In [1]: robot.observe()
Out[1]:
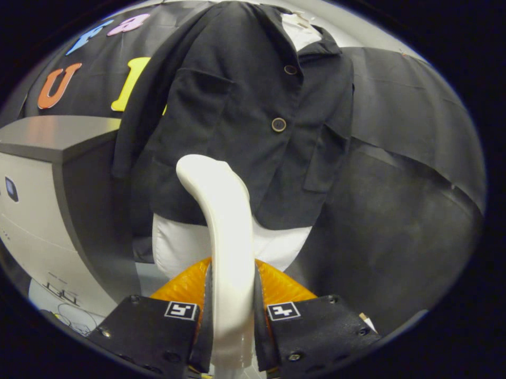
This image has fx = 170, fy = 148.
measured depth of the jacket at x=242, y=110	22 cm
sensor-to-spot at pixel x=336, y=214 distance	59 cm
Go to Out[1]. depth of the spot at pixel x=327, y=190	33 cm
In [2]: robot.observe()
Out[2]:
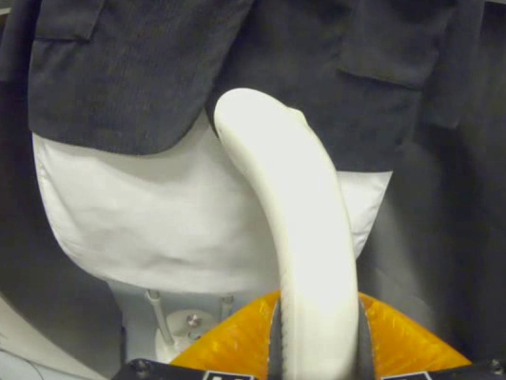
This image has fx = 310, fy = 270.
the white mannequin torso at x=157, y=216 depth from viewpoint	25 cm
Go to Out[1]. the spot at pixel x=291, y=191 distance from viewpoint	30 cm
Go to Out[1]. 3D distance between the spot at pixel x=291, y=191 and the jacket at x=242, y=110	18 cm
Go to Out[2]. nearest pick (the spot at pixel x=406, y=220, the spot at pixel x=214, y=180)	the spot at pixel x=214, y=180
